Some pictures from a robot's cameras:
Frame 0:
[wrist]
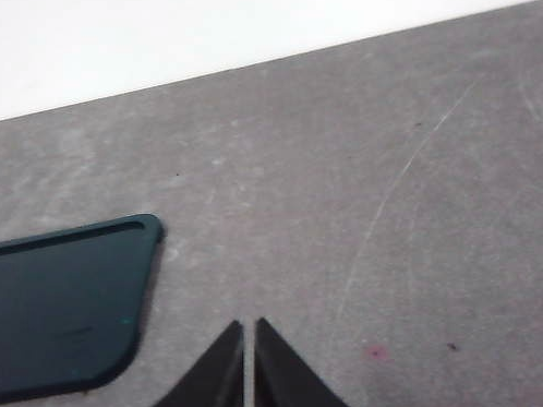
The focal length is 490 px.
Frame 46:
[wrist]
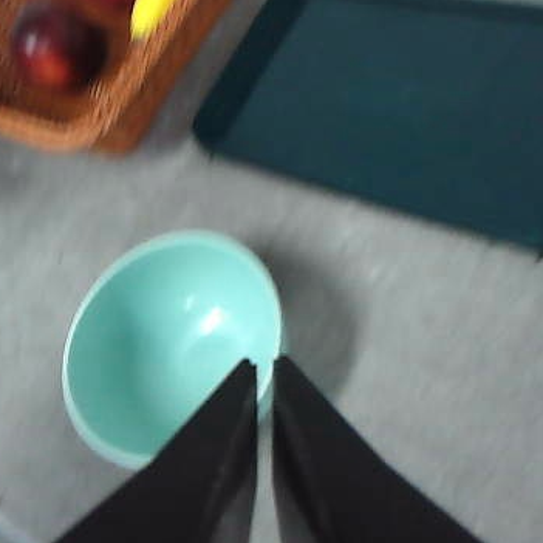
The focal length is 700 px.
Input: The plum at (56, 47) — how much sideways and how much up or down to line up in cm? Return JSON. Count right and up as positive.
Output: {"right_cm": -14.6, "up_cm": 0.2}
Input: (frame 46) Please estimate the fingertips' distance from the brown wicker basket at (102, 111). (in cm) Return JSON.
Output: {"value_cm": 34.4}
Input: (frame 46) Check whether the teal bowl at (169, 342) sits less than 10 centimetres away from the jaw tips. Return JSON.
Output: {"value": false}
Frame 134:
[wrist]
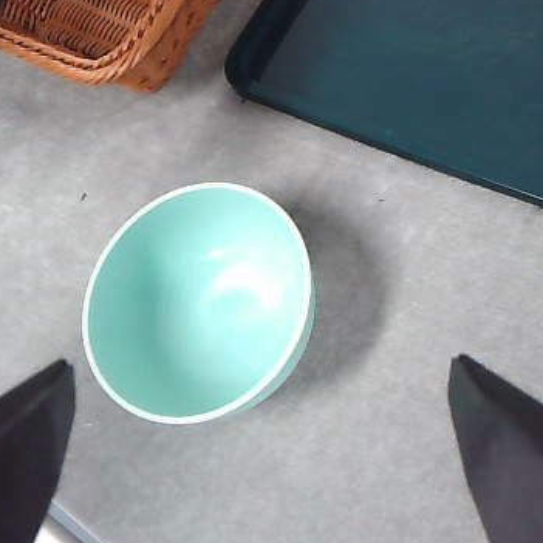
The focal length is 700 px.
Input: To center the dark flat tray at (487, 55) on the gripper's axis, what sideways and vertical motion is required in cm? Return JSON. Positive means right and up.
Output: {"right_cm": 12.6, "up_cm": 1.3}
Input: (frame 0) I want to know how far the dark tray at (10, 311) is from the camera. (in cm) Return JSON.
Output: {"value_cm": 34.1}
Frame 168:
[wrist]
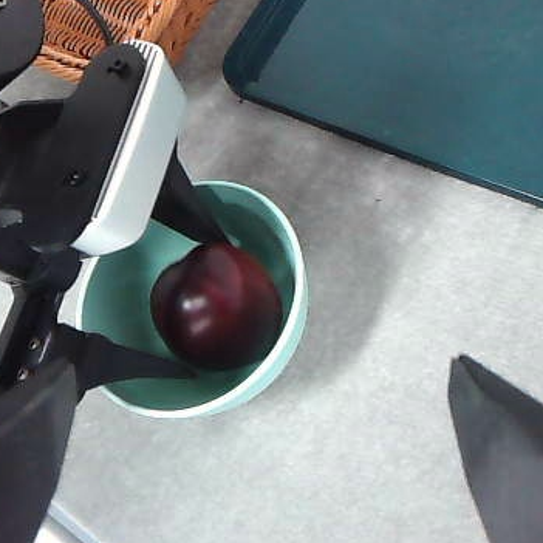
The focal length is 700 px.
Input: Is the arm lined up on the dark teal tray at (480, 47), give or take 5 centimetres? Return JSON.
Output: {"value": false}
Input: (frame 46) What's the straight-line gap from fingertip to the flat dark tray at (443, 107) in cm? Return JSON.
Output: {"value_cm": 32.9}
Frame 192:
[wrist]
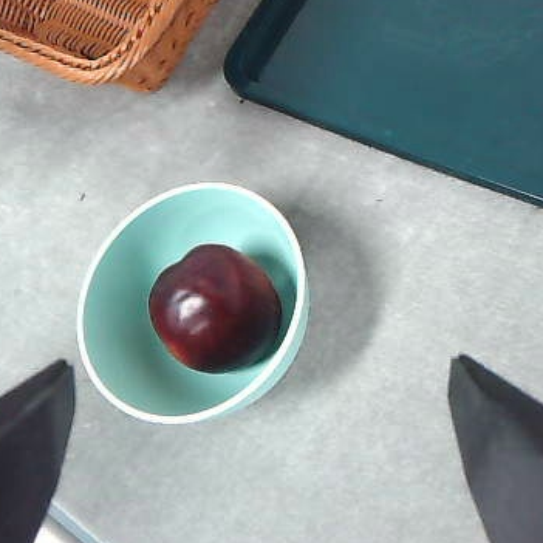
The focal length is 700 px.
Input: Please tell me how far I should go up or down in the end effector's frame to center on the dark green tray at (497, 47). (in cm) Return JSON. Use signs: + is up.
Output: {"up_cm": 1.7}
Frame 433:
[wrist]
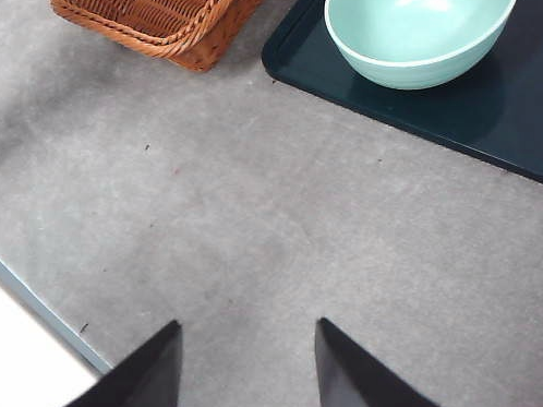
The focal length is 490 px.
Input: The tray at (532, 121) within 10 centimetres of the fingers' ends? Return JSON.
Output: {"value": false}
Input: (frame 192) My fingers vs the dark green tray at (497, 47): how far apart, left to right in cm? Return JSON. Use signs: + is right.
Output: {"right_cm": 13.2}
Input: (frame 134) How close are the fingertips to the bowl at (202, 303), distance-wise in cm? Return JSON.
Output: {"value_cm": 26.6}
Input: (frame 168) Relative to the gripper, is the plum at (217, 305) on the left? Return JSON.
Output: {"value": true}
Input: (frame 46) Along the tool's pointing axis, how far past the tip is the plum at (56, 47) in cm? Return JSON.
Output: {"value_cm": 40.2}
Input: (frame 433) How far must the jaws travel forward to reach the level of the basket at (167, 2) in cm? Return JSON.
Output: {"value_cm": 42.3}
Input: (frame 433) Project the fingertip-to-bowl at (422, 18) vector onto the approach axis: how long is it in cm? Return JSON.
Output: {"value_cm": 29.8}
